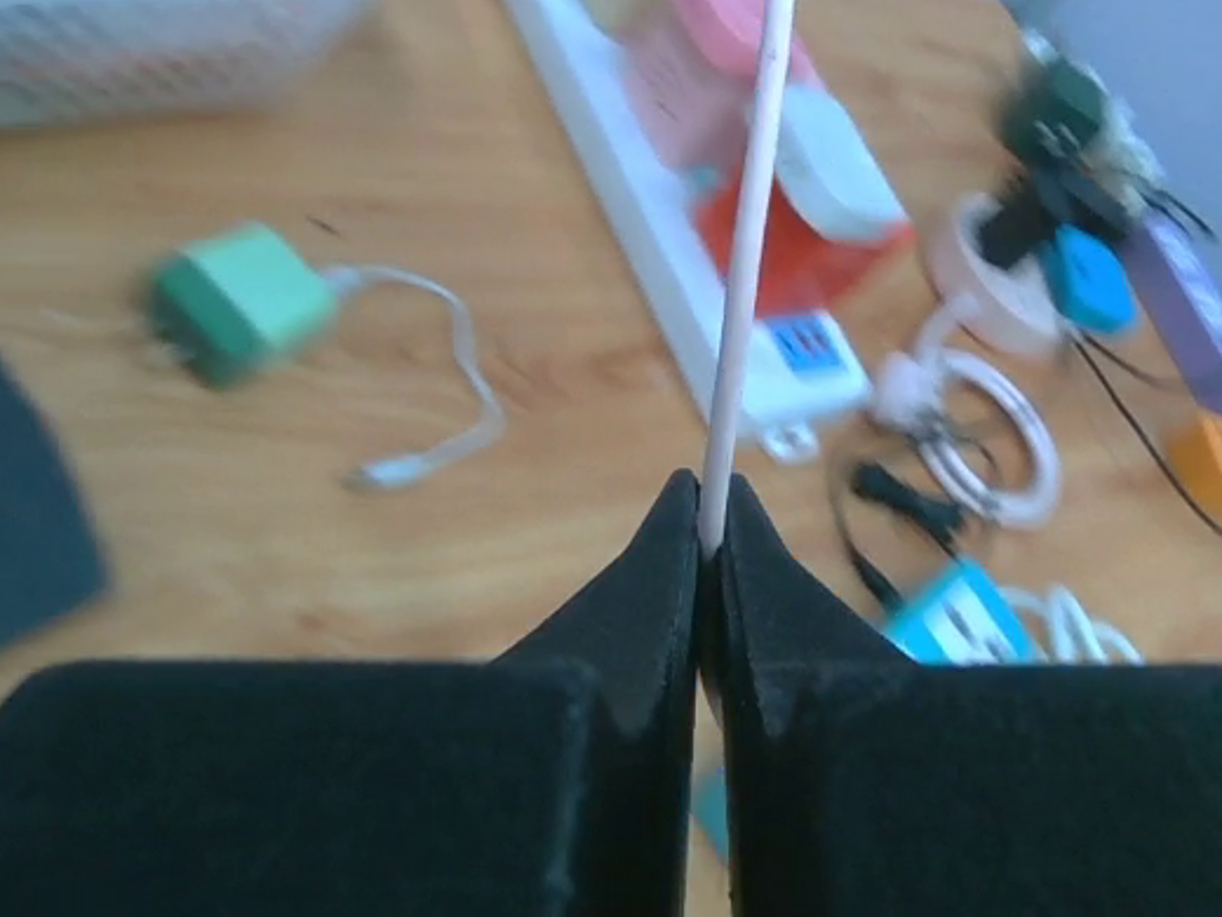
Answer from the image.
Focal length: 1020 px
### Sweeping the green plug at (245, 304) away from the blue USB socket block at (957, 628) means moving it which way in the image, right or left?
Left.

### Explaining to a person looking back at the camera: is the long white power strip at (804, 375) on their left or right relative to the green plug at (245, 304)?
Left.

### Would the test x > width / 2 evaluate to true for the long white power strip at (804, 375)?
Yes.

